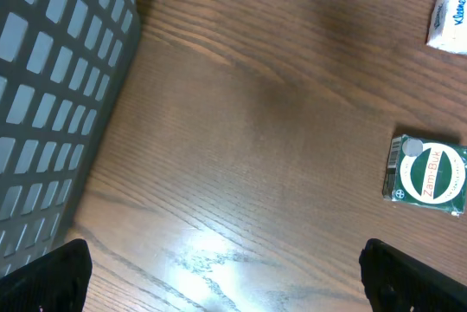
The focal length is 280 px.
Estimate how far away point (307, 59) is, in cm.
30.0
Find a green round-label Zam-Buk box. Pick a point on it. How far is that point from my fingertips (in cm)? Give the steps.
Where the fingertips would meet: at (219, 256), depth ≈ 9.5 cm
Green round-label Zam-Buk box: at (429, 164), depth ≈ 25.7 cm
Ahead = object depth - fingertip depth = 25.7 - 9.5 = 16.2 cm
Right of the fingertips ≈ 19.2 cm
Down from the fingertips ≈ -2.7 cm
Total distance = sqrt(ahead^2 + right^2 + down^2) = sqrt(16.2^2 + 19.2^2 + (-2.7)^2) = 25.3 cm
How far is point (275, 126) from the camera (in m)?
0.301
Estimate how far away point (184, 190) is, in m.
0.309
